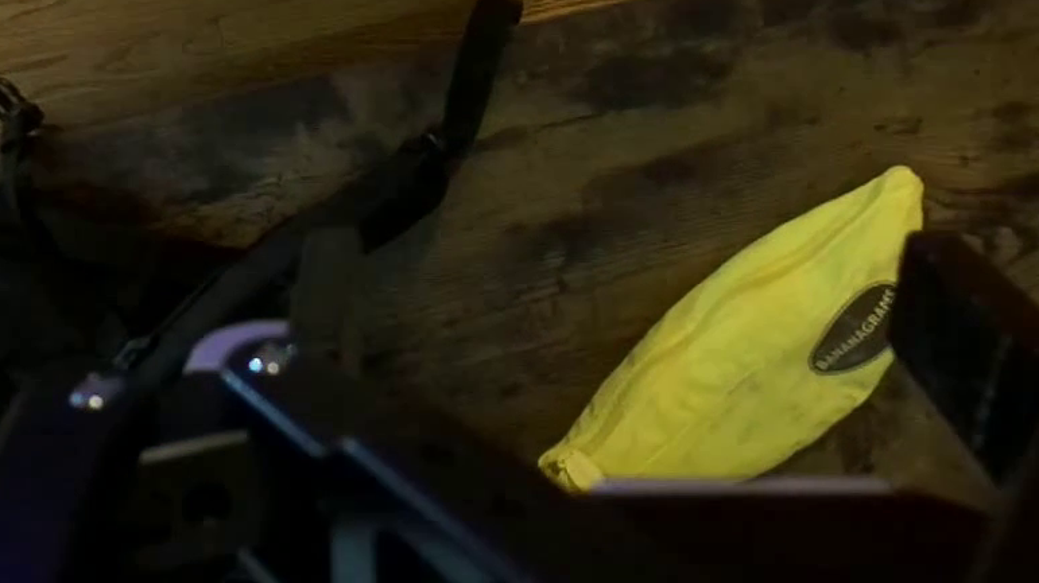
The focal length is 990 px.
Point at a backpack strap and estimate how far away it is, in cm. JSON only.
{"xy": [480, 72], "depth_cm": 46.9}
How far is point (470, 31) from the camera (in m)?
0.47
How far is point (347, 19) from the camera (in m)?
1.23
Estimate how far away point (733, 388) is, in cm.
43.9
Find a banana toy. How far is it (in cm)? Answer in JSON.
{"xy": [725, 349], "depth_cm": 43.9}
